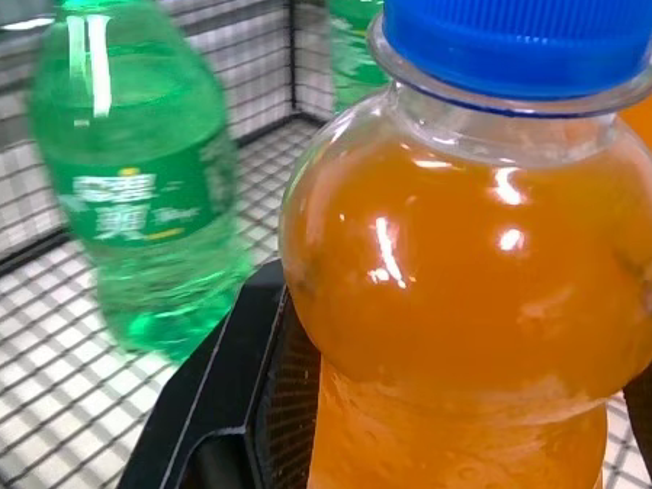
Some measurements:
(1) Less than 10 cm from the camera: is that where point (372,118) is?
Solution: yep
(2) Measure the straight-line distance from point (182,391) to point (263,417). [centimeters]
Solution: ~1.0 cm
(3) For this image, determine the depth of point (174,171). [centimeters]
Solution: ~18.4 cm
